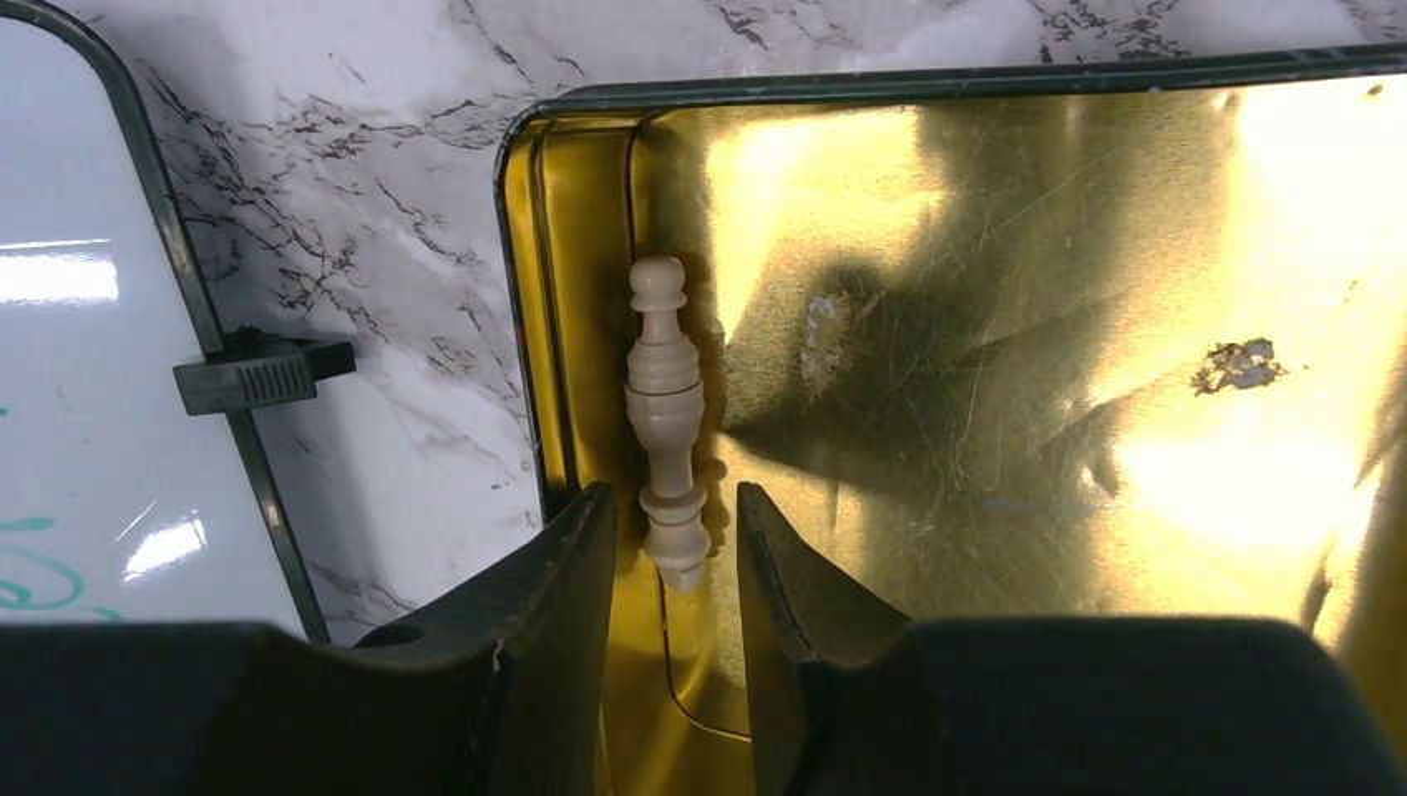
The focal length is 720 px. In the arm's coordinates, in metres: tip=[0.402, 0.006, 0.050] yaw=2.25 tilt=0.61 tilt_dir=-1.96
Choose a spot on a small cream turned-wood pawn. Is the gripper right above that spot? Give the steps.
Small cream turned-wood pawn: pixel (661, 382)
Going straight down, the gripper lands at: (704, 461)
Error right in the picture ~ -0.007 m
Error up in the picture ~ 0.021 m
Picture right, in the arm's axes = (cos(yaw), sin(yaw)) = (cos(2.25), sin(2.25)) = (-0.628, 0.778)
Picture up, in the arm's axes = (-sin(yaw), cos(yaw)) = (-0.778, -0.628)
Move = error right * picture right + error up * picture up = -0.007 * (-0.628, 0.778) + 0.021 * (-0.778, -0.628) = (-0.012, -0.019) m
Goal = tip + move = (0.402, 0.006) + (-0.012, -0.019) = (0.390, -0.013) m
Distance to move = sqrt((-0.012)**2 + (-0.019)**2) = 0.022 m
Lined up (within 0.02 m)? 0.022 >= 0.02, so no
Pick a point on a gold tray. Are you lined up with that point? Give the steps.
Gold tray: pixel (994, 264)
Going straight down, the gripper lands at: (704, 461)
Error right in the picture ~ 0.057 m
Error up in the picture ~ 0.047 m
Picture right, in the arm's axes = (cos(yaw), sin(yaw)) = (cos(2.25), sin(2.25)) = (-0.628, 0.778)
Picture up, in the arm's axes = (-sin(yaw), cos(yaw)) = (-0.778, -0.628)
Move = error right * picture right + error up * picture up = 0.057 * (-0.628, 0.778) + 0.047 * (-0.778, -0.628) = (-0.072, 0.015) m
Goal = tip + move = (0.402, 0.006) + (-0.072, 0.015) = (0.330, 0.021) m
Distance to move = sqrt((-0.072)**2 + 0.015**2) = 0.074 m
Lined up (within 0.02 m)? 0.074 >= 0.02, so no
